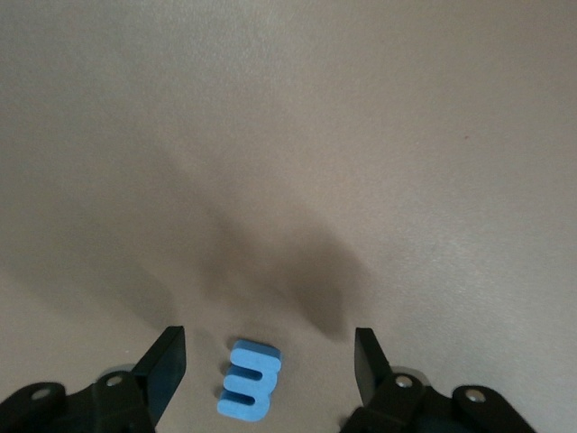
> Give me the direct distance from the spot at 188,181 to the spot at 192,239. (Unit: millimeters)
26 mm
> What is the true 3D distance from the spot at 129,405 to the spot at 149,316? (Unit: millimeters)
78 mm
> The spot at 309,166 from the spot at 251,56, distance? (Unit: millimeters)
51 mm
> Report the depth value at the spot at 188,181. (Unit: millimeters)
154 mm
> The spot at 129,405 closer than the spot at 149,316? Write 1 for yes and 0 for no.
1
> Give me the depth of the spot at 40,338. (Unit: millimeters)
168 mm
